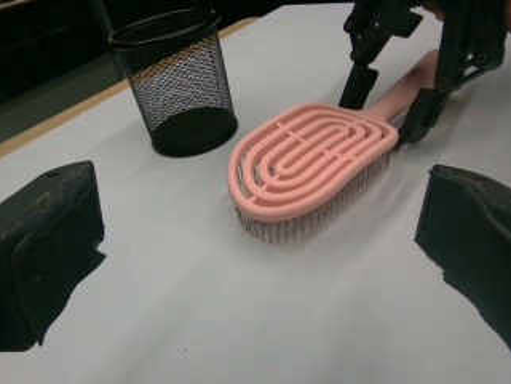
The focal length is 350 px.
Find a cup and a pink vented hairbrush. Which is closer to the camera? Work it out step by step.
Cup: at (165, 47), depth ≈ 24.4 cm
Pink vented hairbrush: at (310, 156), depth ≈ 20.7 cm
Compare the depths: 20.7 < 24.4
Answer: pink vented hairbrush
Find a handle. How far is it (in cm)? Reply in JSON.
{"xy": [393, 103], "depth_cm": 25.5}
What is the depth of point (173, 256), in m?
0.212
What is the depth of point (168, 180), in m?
0.280
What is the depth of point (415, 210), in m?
0.203
